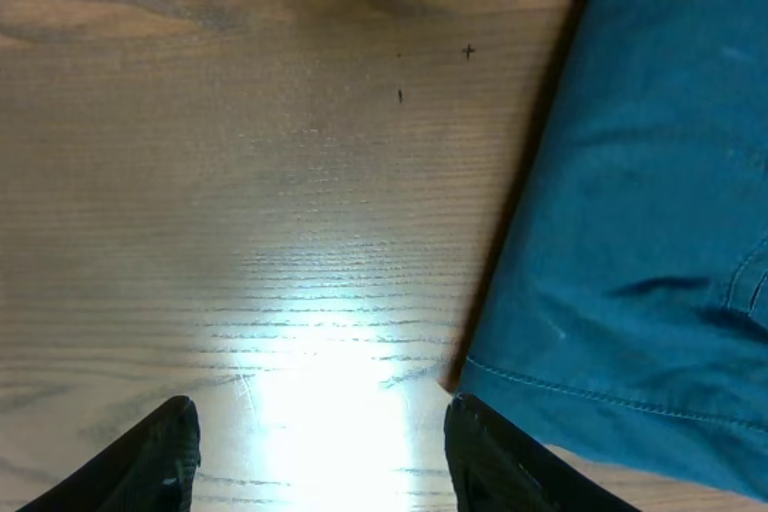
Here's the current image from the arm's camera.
Relative to the gripper, how far over to the left or right is the navy fabric at pixel x=622, y=361? Use mm. Write numbers in words.
Answer:
right by one hundred sixty-two millimetres
How far ahead of your fingertips is the navy fabric at pixel x=622, y=361, counting only the way the gripper faces? Use mm. Write numbers in words.
Answer:
one hundred twenty-seven millimetres
